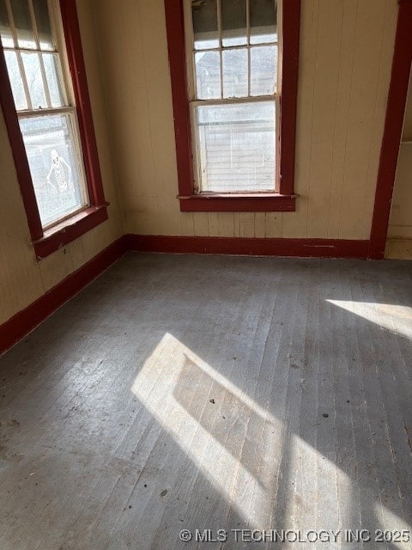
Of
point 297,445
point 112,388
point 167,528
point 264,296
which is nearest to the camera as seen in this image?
point 167,528

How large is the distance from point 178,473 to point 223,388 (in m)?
0.60

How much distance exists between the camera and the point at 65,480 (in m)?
1.82

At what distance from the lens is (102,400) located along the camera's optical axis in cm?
229

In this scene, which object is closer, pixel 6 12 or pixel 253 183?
pixel 6 12

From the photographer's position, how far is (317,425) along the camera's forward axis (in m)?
2.04

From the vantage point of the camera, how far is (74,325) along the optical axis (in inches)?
122

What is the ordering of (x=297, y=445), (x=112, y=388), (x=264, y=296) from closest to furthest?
(x=297, y=445)
(x=112, y=388)
(x=264, y=296)

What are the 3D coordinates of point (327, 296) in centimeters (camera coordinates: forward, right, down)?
(329, 99, 18)

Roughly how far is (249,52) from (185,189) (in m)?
1.33

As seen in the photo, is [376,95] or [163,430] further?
[376,95]

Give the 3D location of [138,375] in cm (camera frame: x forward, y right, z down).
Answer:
(248, -42, 62)

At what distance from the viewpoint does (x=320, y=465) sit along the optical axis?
1821 millimetres

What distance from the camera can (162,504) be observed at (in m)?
1.69

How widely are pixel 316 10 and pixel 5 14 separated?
2.34 meters

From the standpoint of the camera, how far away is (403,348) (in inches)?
102

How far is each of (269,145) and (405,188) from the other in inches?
53.2

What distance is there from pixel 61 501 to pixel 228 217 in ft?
9.64

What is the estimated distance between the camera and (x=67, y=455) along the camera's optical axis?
6.38ft

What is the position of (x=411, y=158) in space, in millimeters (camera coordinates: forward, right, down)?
(3656, 1871, -1058)

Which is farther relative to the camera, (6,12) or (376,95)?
(376,95)

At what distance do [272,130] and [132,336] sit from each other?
7.37 feet

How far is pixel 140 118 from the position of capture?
12.9 feet
